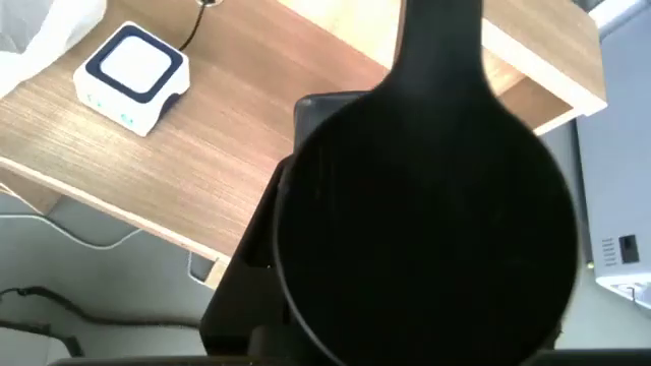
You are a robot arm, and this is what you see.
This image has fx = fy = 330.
[request] Need depth of the point at (42, 330) from the camera.
a) 0.831 metres
b) 0.347 metres
c) 0.224 metres
d) 0.537 metres
[reply] a) 0.831 metres
